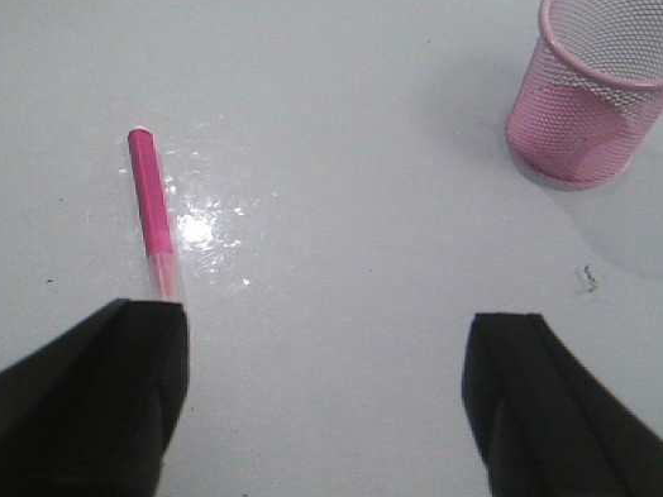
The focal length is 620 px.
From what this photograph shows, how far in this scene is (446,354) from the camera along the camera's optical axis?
1.135ft

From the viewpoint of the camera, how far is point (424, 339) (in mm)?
350

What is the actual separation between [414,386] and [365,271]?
7.1 centimetres

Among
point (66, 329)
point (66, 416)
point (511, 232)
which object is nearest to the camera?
point (66, 416)

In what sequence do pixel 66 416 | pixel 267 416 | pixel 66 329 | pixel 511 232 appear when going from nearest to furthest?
1. pixel 66 416
2. pixel 267 416
3. pixel 66 329
4. pixel 511 232

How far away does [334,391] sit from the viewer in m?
0.337

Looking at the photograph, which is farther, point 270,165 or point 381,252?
point 270,165

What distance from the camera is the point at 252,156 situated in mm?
406

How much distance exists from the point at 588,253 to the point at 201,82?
0.281m

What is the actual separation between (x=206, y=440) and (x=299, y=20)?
30.5 centimetres

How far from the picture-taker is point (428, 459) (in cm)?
32.2

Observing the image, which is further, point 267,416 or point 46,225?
point 46,225

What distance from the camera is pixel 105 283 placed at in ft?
1.201

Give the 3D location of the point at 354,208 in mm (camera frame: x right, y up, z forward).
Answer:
(15, 25, 388)

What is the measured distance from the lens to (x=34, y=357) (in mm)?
91

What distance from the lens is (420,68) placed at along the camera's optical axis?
43.9 centimetres

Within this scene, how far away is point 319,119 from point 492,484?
0.346 m

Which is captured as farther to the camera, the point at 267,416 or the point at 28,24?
the point at 28,24

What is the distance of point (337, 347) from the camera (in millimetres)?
348

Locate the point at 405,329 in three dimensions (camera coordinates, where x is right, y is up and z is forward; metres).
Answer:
(0.042, -0.045, 0.352)

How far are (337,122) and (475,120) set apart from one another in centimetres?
9.4

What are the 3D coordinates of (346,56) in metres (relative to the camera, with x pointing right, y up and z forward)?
(0.011, 0.140, 0.445)

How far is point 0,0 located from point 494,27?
1.247 ft
